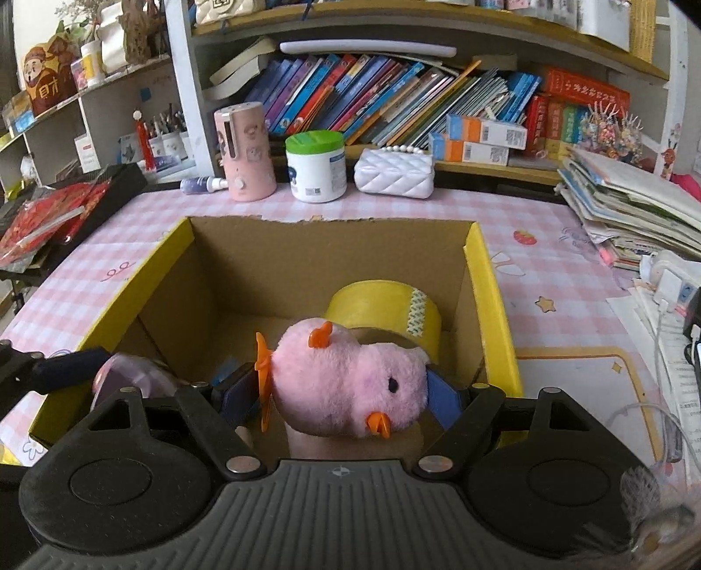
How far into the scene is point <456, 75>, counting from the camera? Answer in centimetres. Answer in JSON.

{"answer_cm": 47.1}

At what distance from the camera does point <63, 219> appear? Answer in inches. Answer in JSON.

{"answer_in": 18.3}

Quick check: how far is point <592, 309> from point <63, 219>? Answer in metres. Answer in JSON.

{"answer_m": 0.869}

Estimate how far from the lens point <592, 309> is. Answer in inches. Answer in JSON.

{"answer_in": 11.8}

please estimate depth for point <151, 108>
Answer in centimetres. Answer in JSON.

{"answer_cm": 78.7}

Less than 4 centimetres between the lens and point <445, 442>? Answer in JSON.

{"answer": false}

